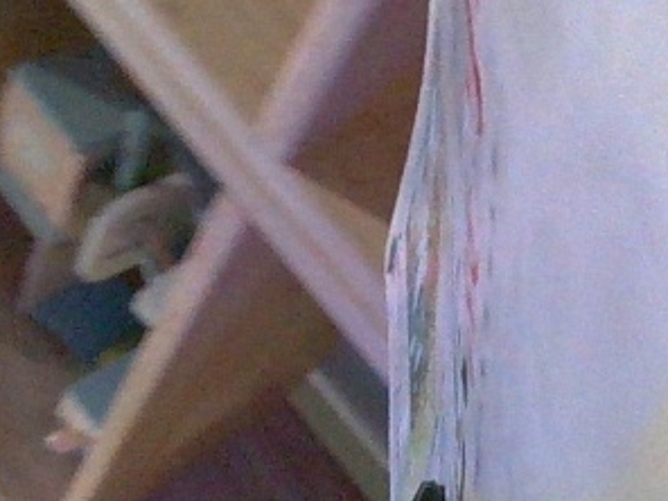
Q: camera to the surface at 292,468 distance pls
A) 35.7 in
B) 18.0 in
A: A
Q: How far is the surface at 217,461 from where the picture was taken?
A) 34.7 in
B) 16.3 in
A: A
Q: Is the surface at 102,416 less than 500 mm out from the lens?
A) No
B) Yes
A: A
